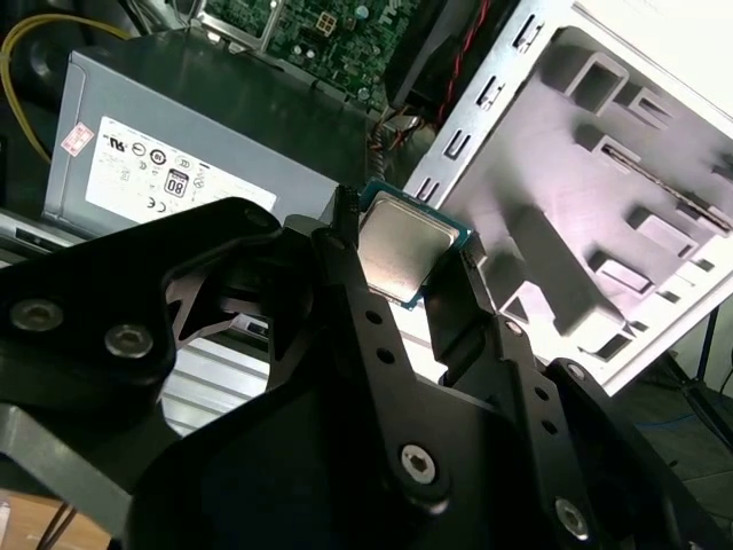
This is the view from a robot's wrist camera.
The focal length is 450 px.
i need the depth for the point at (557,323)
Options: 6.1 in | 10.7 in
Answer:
10.7 in
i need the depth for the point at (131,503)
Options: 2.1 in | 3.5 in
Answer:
2.1 in
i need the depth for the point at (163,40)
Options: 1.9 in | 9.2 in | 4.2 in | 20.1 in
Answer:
9.2 in
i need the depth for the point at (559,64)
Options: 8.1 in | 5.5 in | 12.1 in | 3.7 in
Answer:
12.1 in
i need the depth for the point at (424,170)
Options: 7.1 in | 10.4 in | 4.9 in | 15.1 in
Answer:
7.1 in
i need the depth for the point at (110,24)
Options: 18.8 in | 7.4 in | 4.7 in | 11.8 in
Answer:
11.8 in
